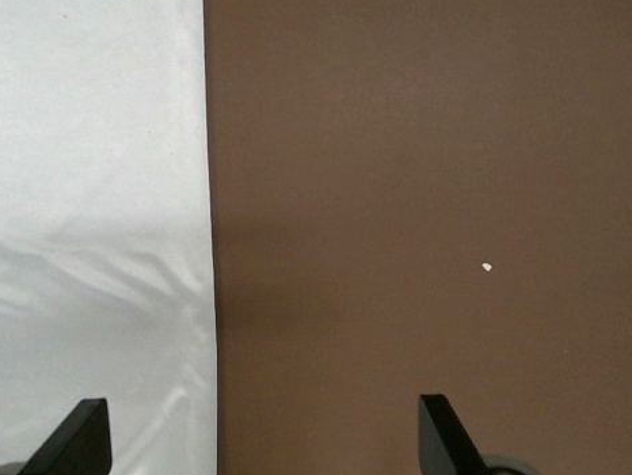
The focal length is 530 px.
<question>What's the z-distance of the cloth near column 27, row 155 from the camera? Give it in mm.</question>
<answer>567 mm</answer>
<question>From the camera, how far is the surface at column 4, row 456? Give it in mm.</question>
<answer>627 mm</answer>
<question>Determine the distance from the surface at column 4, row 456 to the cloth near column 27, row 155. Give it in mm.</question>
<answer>363 mm</answer>
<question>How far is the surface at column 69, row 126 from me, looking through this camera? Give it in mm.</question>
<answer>562 mm</answer>
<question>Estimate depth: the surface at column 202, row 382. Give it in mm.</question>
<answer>612 mm</answer>
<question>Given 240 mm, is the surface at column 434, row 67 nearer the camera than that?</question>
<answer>no</answer>
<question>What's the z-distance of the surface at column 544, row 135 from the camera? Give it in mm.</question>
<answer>570 mm</answer>
